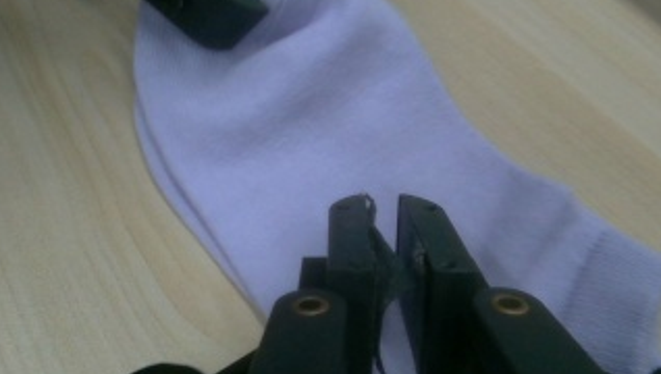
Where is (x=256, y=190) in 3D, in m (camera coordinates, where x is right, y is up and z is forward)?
(-0.020, -0.001, 0.121)

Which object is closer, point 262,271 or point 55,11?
point 262,271

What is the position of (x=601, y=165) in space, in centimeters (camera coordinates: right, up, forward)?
(8.4, 0.7, 13.8)

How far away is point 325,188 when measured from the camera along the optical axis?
0.120 metres

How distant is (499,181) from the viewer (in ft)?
0.400

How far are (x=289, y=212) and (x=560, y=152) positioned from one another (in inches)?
3.44

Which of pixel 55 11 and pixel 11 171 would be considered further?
pixel 55 11

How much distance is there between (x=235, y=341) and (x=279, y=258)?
1.05 inches

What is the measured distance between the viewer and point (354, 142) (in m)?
0.126

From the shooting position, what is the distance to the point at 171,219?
0.436 ft

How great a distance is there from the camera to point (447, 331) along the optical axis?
70 mm

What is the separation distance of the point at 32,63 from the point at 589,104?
19.0cm

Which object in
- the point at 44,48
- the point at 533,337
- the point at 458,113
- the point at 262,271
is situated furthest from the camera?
the point at 44,48

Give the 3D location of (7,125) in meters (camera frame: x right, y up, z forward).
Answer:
(-0.105, 0.020, 0.148)

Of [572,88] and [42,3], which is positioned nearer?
[572,88]

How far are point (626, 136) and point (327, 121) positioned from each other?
9.7cm

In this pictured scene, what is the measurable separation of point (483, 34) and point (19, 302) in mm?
169

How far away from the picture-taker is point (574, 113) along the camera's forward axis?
0.481 feet

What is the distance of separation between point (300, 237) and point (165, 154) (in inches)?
2.16

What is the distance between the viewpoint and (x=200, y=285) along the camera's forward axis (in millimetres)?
124

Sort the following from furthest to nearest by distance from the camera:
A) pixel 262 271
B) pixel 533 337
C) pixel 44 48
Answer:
pixel 44 48, pixel 262 271, pixel 533 337

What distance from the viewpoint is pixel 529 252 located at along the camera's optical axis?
110 millimetres

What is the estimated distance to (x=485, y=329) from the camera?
2.36 inches
